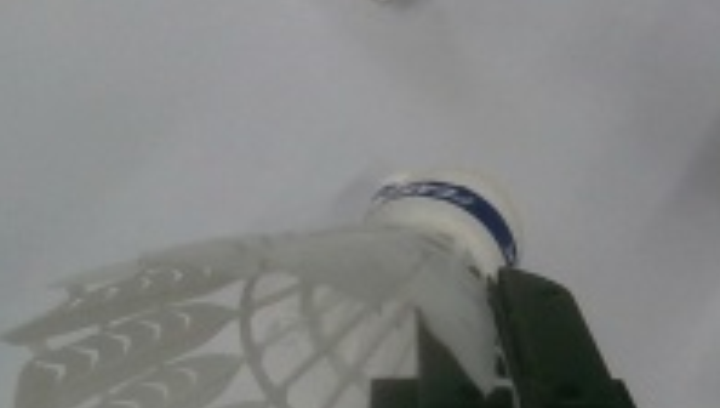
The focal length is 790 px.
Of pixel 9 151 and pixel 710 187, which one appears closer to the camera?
pixel 9 151

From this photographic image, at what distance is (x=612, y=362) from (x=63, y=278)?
220 mm

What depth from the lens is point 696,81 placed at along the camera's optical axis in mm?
415

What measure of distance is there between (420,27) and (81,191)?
0.555ft

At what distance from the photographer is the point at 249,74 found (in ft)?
1.099

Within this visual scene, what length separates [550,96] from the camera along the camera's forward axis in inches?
14.96

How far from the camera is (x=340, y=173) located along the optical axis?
0.327 meters

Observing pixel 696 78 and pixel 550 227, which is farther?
pixel 696 78

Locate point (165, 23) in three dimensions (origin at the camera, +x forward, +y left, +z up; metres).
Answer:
(0.333, 0.078, 0.072)

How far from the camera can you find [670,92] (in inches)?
15.94

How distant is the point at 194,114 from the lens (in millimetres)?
319

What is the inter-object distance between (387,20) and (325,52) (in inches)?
1.48

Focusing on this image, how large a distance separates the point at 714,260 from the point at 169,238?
25.2 cm

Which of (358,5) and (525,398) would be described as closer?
(525,398)

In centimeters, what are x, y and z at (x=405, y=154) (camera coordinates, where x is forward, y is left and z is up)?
(34.1, -2.0, 2.0)

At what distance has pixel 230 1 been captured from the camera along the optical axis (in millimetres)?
347

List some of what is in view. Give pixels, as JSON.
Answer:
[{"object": "shuttlecock", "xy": [260, 344]}]

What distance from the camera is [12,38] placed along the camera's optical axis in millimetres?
310
